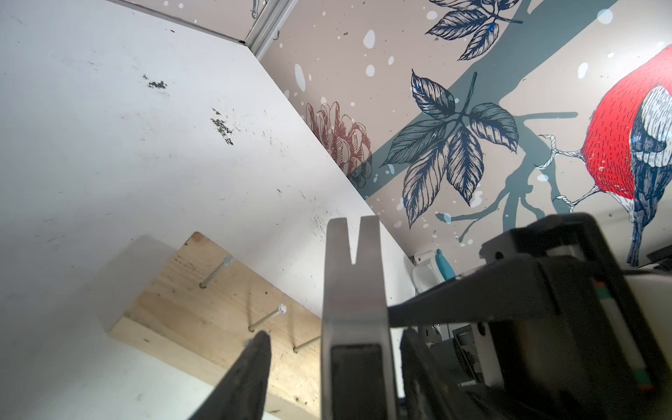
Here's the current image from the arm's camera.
> The surface at column 175, row 81 or the surface at column 462, row 132, which one's closer?
the surface at column 175, row 81
> Which of the surface at column 371, row 328 and the surface at column 199, row 159 is the camera farther from?
the surface at column 199, row 159
> The surface at column 306, row 246 vs the surface at column 513, row 65: is the first one farther from the camera? True or false?
false
> depth of the surface at column 435, row 116
about 558 mm
> How long would a straight line from the surface at column 199, row 159 to the surface at column 175, row 81 be?
about 138 mm
